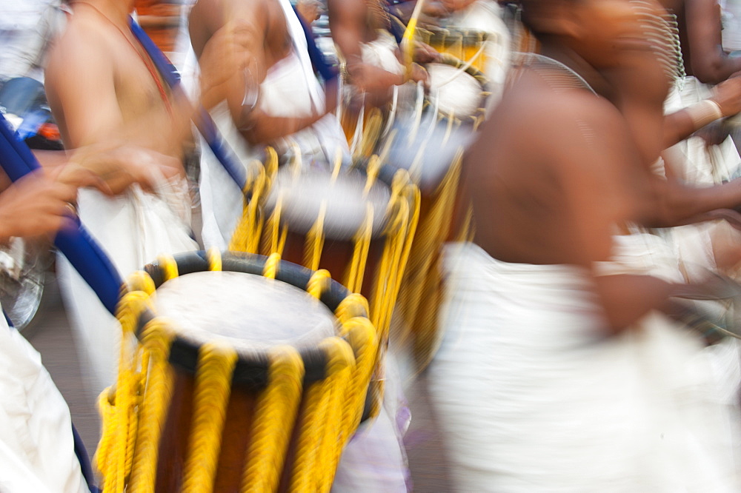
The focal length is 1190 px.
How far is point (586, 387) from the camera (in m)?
1.337
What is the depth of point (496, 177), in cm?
136.2
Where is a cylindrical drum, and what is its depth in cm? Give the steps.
Position in the image: (234, 376)
Endpoints: (103, 431), (370, 323)
Span in the image = sqrt((370 - 103)^2 + (431 - 323)^2) = 288 px
True span: about 31.0 cm
Distance from the camera = focal length * true span / span in the image = 1190 * 31.0 / 288 = 128.1 cm
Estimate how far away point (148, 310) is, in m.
1.259
